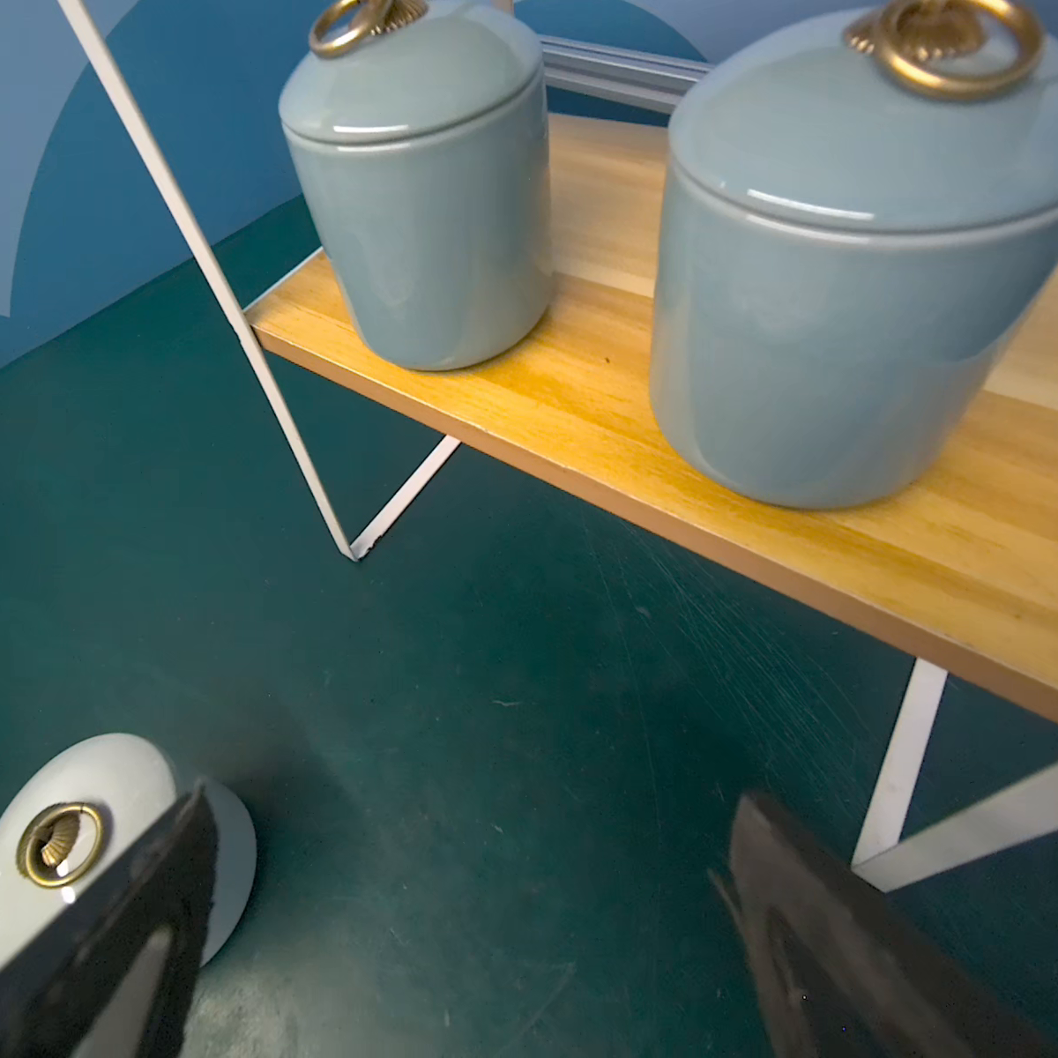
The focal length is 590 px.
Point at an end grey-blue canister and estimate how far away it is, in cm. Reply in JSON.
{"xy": [893, 160], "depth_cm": 9.9}
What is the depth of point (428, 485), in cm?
40.1
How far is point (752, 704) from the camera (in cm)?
28.9
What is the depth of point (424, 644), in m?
0.333
